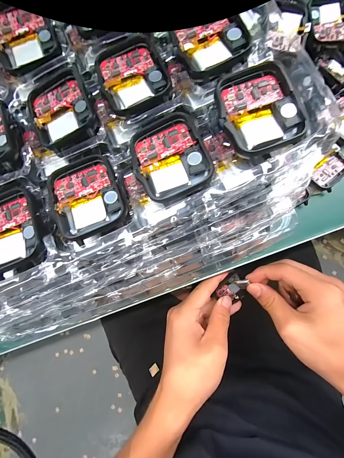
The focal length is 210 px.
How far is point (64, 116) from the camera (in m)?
0.118
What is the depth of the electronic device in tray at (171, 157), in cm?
11.0
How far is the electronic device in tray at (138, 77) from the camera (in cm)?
11.9
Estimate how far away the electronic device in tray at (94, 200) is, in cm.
11.3
